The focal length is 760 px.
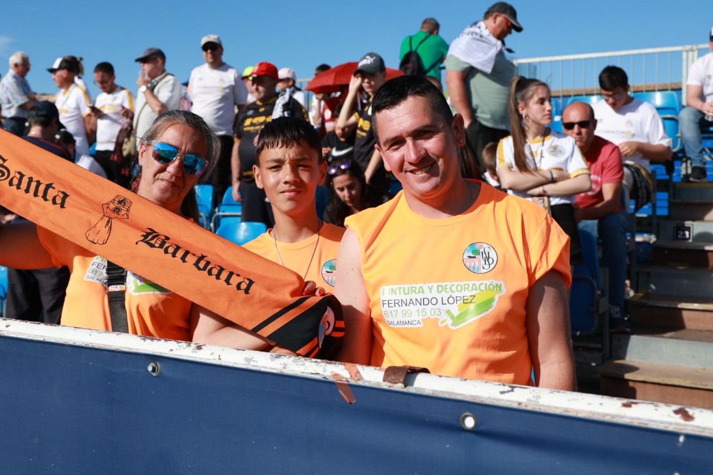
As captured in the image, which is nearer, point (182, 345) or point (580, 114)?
point (182, 345)

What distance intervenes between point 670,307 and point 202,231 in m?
5.13

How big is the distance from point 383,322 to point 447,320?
178 mm

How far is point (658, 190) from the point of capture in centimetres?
816

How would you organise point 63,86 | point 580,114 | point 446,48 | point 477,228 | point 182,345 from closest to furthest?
point 182,345
point 477,228
point 580,114
point 446,48
point 63,86

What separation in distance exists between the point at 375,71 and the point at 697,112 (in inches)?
163

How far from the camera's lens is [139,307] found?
219 cm

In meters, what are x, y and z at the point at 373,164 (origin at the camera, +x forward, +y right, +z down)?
(6.02, 0.13, -0.58)

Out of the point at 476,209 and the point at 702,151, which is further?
the point at 702,151

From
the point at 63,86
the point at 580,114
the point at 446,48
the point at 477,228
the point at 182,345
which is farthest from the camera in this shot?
the point at 63,86

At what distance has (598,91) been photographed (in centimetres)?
1245

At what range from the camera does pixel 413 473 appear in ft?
4.74

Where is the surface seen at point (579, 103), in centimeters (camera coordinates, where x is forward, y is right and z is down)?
(615, 177, -107)

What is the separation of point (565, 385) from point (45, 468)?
133 cm

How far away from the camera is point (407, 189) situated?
205 centimetres

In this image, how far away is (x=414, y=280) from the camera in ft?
6.49

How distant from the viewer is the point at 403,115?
2.02 m

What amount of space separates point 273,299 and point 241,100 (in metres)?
7.09

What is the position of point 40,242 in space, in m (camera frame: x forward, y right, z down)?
(2.50, -1.08, 0.02)

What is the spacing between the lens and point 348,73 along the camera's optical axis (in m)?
7.64

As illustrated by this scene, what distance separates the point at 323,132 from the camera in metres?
8.39

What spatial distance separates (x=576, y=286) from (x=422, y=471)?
4.40m

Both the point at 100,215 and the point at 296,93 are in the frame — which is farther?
the point at 296,93
